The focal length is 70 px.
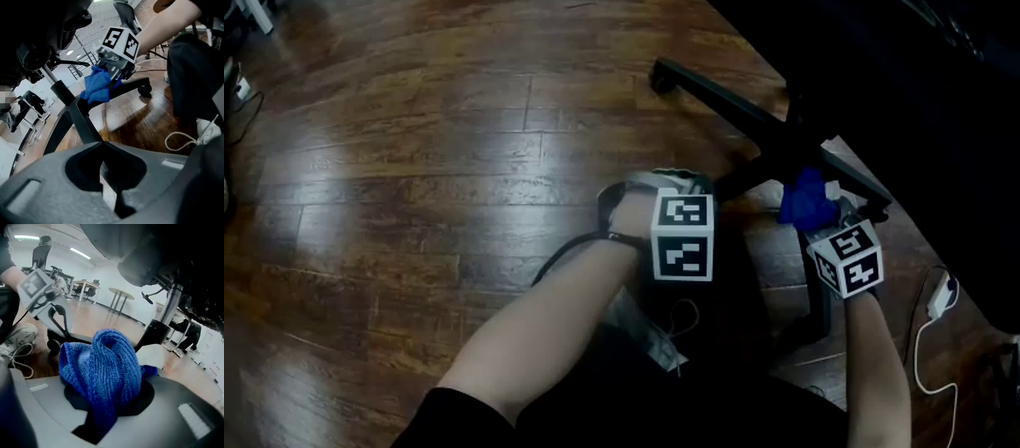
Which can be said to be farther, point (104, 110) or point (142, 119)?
point (104, 110)

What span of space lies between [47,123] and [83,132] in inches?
44.61

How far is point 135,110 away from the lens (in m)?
0.30

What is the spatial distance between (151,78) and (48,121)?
1437 millimetres

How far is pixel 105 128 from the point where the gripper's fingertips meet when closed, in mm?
183

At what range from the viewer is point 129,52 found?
0.12 metres

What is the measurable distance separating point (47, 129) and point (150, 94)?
1098 millimetres

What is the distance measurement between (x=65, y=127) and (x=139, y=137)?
27.1 centimetres

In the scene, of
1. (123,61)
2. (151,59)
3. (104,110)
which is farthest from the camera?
(151,59)

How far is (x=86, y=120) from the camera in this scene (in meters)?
0.16

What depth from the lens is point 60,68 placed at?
2.46 m

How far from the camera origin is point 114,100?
40.8 centimetres

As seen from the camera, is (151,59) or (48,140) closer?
(48,140)

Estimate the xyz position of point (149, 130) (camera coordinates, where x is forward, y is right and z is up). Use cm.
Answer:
(21.2, 12.9, -6.5)

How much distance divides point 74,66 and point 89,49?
1182 mm

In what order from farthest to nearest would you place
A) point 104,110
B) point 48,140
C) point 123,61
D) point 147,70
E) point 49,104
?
point 49,104, point 147,70, point 104,110, point 48,140, point 123,61

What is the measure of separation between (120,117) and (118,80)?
0.543ft

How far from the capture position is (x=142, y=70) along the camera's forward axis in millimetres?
560

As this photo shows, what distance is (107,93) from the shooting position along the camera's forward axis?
0.17 metres

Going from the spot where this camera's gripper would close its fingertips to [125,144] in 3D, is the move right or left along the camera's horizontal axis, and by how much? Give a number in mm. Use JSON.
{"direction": "right", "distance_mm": 54}

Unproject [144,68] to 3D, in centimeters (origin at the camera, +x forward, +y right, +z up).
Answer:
(58.3, 34.8, 44.7)

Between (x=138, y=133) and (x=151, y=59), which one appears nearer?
(x=138, y=133)

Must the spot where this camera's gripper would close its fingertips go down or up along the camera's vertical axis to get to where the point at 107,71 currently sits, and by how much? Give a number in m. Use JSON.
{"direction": "up", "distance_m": 0.163}

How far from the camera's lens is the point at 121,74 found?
0.578 ft

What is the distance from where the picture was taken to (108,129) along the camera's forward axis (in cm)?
28.1

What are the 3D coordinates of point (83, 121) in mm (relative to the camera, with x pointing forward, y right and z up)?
(147, -68, -23)

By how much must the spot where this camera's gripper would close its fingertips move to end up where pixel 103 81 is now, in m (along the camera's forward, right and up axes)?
(0.034, -0.011, 0.123)
